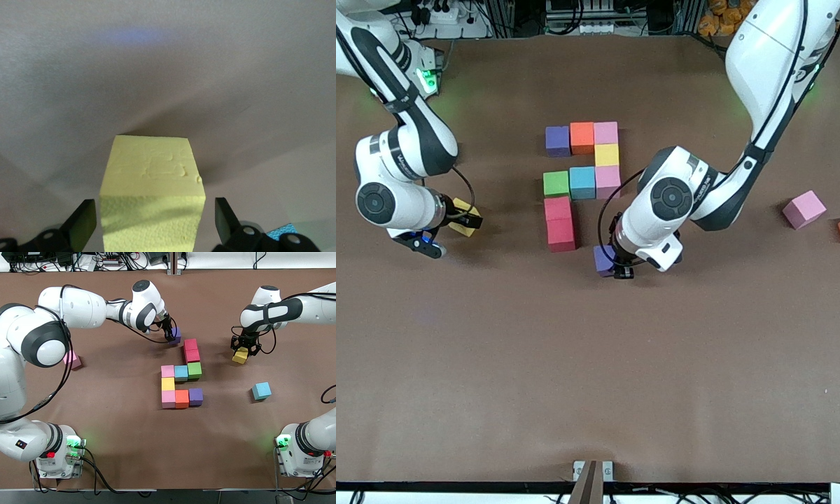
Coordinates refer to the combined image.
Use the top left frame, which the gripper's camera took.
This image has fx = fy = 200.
[request] gap between jaw tips and the yellow block at x=152, y=174? Use inches. Format: JSON
[reply] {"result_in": 1.9}
